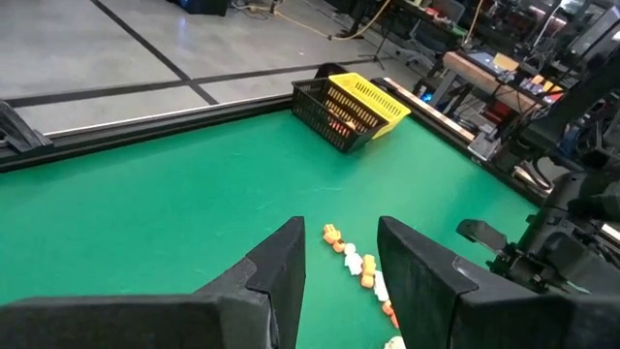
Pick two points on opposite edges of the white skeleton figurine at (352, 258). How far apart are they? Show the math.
Physical span ~ 3.7 cm
Opposite edges: (352, 244), (354, 275)
Apparent span = sqrt((354 - 352)**2 + (275 - 244)**2) = 31 px
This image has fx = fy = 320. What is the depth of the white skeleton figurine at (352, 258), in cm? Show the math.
Distance from the camera = focal length * physical span / apparent span = 320 * 3.7 / 31 = 38.2 cm
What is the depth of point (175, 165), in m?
0.36
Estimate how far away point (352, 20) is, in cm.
468.0
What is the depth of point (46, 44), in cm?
175.1
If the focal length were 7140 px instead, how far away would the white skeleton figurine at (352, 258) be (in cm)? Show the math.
Distance from the camera = focal length * physical span / apparent span = 7140 * 3.7 / 31 = 852.2 cm
